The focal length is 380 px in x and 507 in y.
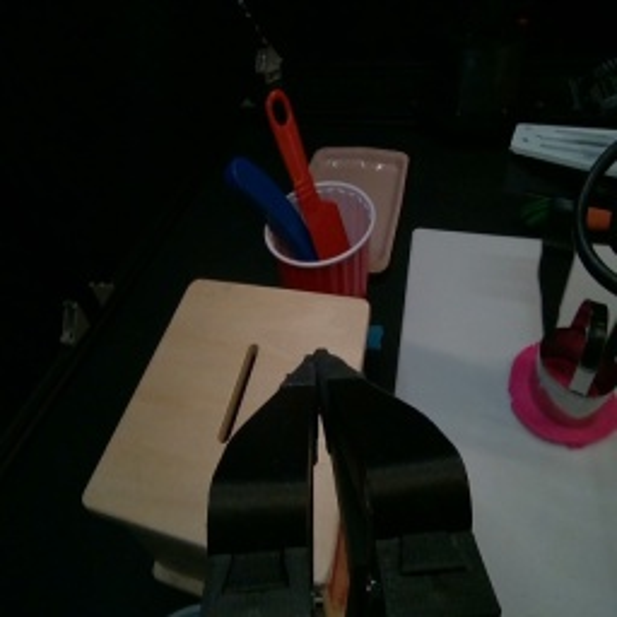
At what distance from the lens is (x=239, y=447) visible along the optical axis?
0.083m

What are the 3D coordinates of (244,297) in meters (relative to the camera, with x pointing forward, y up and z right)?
(0.298, 0.007, -0.051)

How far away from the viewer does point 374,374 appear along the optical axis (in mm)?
365

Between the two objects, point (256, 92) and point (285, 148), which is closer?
point (285, 148)

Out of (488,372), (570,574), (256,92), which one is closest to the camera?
(570,574)

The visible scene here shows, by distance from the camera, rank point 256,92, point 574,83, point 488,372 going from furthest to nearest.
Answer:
point 256,92 > point 574,83 > point 488,372

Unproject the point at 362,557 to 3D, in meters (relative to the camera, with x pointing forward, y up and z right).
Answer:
(0.100, -0.050, 0.014)

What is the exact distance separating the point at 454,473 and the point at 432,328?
1.080 feet

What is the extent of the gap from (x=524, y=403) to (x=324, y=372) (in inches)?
10.70

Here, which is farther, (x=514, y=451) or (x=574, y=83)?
(x=574, y=83)

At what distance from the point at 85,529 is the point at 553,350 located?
0.408 m

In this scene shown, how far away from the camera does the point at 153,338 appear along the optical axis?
0.448 m

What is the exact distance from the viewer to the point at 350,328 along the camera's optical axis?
0.267 m

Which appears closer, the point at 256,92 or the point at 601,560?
the point at 601,560

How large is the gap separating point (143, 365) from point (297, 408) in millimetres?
377

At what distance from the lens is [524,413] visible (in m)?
0.316

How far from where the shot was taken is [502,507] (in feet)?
0.932

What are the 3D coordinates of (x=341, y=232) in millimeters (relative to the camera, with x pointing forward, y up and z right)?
(369, 56, 32)

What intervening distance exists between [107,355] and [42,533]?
156 mm

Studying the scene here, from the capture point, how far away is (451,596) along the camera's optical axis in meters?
0.064

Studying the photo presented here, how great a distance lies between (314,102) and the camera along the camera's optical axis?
0.733m

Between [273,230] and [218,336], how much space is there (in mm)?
101

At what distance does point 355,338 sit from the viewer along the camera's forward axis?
0.262 meters
